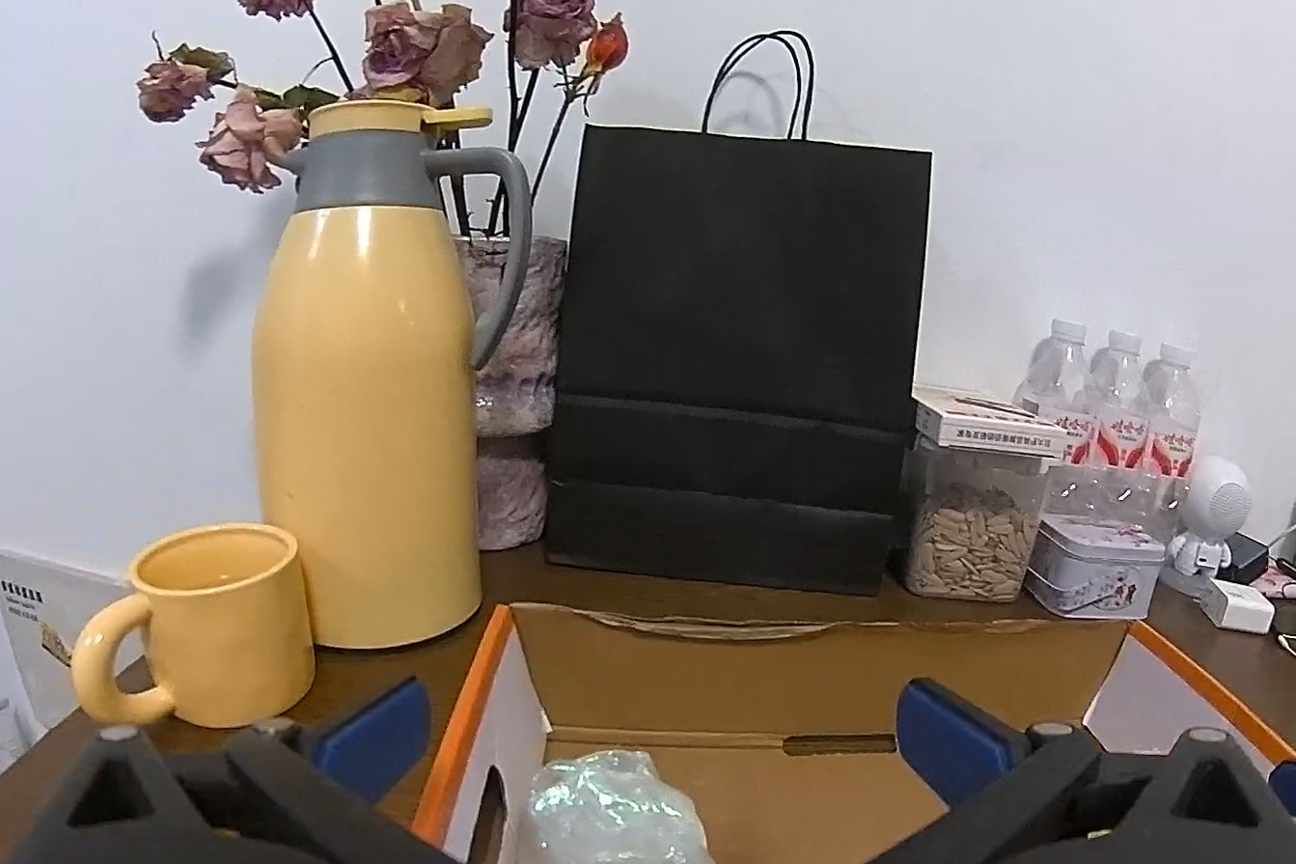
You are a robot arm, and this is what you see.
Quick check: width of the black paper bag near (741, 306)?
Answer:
Around 250 mm across.
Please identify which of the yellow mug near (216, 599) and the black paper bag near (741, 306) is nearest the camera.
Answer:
Looks like the yellow mug.
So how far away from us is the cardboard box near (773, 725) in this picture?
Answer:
About 334 mm from the camera.
